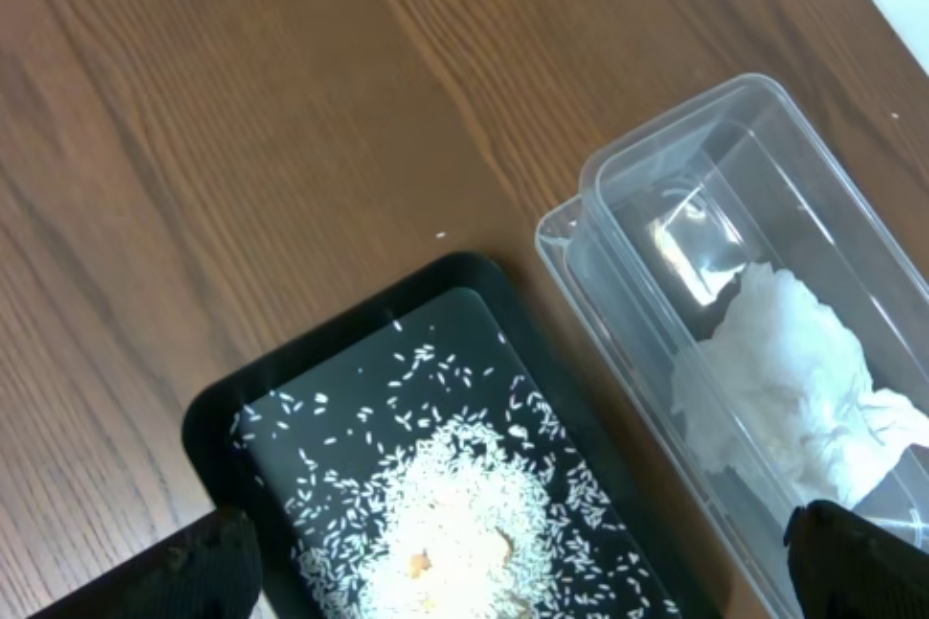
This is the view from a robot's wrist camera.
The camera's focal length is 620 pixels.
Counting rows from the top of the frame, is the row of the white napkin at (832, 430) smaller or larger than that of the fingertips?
smaller
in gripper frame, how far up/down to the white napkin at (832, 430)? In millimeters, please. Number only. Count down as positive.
149
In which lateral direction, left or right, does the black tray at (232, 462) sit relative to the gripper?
left
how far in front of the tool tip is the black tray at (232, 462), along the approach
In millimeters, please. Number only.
196
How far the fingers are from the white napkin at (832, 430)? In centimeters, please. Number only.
33.0
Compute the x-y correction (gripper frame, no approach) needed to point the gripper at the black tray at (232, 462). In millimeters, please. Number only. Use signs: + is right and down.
-155, 146
